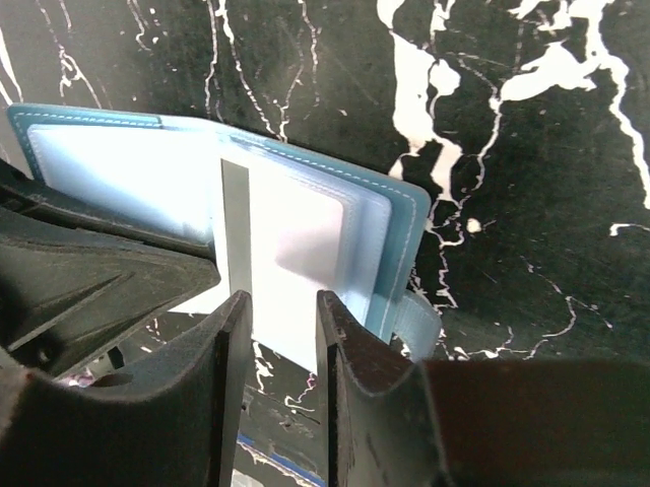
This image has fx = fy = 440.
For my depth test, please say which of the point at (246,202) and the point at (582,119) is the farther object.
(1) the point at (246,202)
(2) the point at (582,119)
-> (1) the point at (246,202)
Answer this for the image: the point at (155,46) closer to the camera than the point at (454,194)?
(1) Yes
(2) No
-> (2) No
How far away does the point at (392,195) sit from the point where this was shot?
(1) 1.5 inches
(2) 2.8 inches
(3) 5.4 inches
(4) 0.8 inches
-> (3) 5.4 inches
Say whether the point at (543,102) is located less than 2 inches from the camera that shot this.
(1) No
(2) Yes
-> (1) No
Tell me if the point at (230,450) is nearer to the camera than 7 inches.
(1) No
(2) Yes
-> (2) Yes
